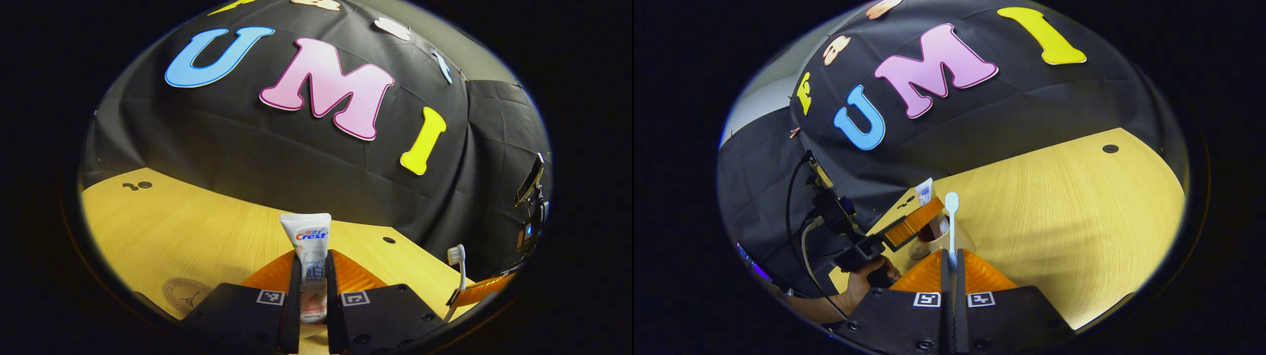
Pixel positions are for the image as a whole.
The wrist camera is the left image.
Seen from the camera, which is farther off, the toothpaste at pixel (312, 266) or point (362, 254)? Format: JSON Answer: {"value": "point (362, 254)"}
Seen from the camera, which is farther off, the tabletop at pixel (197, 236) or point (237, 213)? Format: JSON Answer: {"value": "point (237, 213)"}
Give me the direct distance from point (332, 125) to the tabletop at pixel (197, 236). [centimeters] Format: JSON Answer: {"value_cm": 45.3}
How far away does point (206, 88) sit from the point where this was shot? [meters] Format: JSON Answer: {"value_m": 0.280}
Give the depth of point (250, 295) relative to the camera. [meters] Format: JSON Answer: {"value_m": 0.057}
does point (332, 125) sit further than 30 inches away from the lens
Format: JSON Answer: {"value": false}
